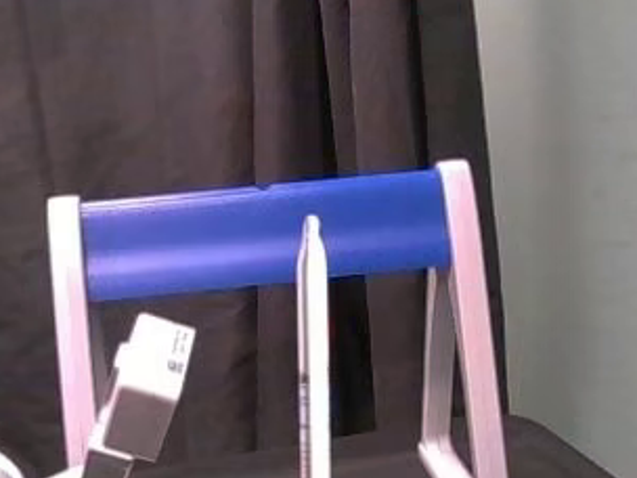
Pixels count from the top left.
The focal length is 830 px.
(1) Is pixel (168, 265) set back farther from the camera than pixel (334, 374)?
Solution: Nope
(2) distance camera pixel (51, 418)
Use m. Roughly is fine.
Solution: Approx. 1.3 m
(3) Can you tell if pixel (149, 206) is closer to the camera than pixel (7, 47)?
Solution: Yep
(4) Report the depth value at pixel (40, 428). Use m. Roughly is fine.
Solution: Approx. 1.3 m
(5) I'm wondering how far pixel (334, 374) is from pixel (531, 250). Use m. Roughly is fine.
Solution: Approx. 0.4 m
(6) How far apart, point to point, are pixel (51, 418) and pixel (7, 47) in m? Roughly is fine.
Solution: Approx. 0.6 m
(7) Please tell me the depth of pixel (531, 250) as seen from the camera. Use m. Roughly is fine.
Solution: Approx. 1.3 m
